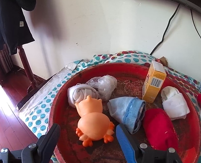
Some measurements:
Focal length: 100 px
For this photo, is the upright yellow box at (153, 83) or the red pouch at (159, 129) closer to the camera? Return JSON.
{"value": "red pouch"}

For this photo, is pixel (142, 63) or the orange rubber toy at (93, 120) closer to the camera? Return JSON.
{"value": "orange rubber toy at (93, 120)"}

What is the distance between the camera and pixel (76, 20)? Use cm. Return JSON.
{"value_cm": 53.7}

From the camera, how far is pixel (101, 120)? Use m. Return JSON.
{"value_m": 0.145}

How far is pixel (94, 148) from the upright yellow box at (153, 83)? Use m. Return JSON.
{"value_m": 0.171}

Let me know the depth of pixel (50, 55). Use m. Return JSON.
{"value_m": 0.848}

